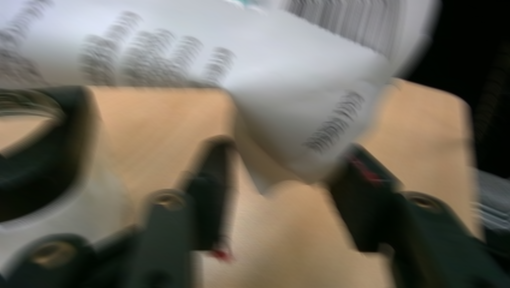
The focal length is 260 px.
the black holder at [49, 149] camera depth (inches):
3
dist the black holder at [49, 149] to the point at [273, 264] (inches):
5
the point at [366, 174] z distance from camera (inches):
3
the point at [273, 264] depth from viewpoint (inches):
6
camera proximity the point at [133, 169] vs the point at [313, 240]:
point at [313, 240]
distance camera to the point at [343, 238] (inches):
6
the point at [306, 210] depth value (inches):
7
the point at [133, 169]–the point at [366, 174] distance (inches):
7
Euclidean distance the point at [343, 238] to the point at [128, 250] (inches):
5
